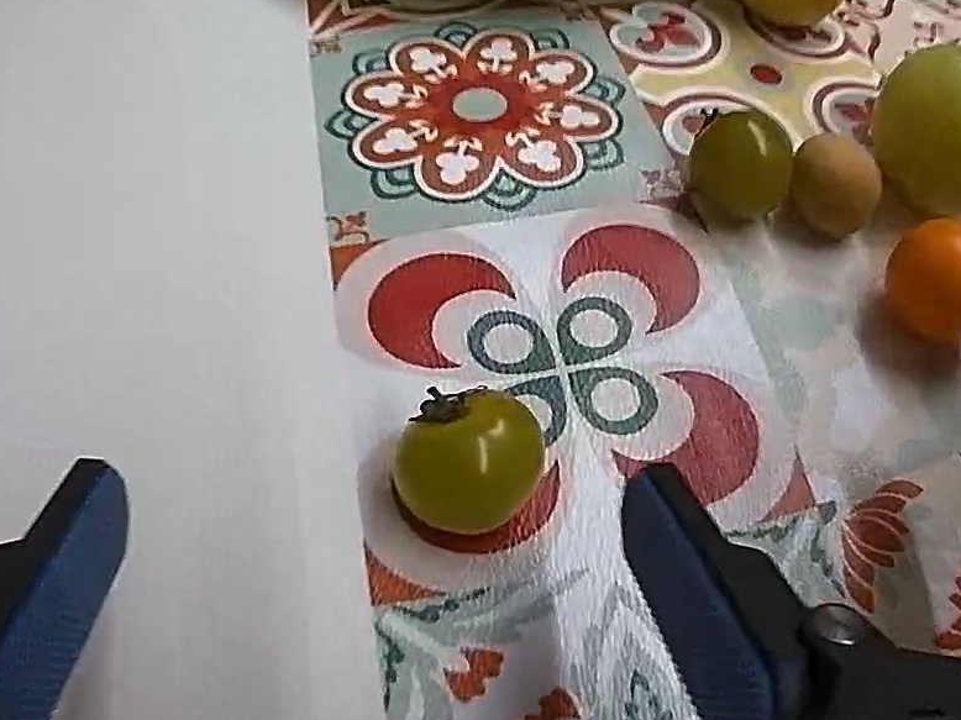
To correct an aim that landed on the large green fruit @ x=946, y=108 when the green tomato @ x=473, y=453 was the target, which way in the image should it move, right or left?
Left
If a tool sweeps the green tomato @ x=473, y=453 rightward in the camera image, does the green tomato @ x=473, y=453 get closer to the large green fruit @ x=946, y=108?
Yes
